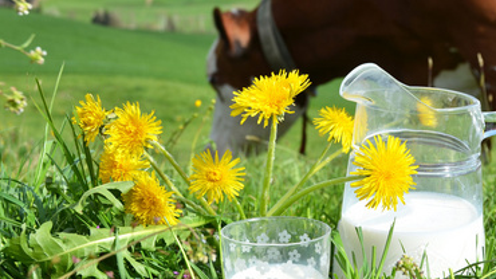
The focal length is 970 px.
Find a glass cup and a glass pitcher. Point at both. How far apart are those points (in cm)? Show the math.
Glass cup: pixel (276, 266), depth ≈ 78.9 cm
Glass pitcher: pixel (439, 173), depth ≈ 85.0 cm
Gap across the image ≈ 15.8 cm
Depth gap = 85.0 - 78.9 = 6.1 cm
Straight-line distance = √(gap across the image² + depth gap²) = √(15.8² + 6.1²) = 16.9 cm
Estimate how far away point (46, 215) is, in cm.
86.5
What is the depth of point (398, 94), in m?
0.85
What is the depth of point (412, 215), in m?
0.83
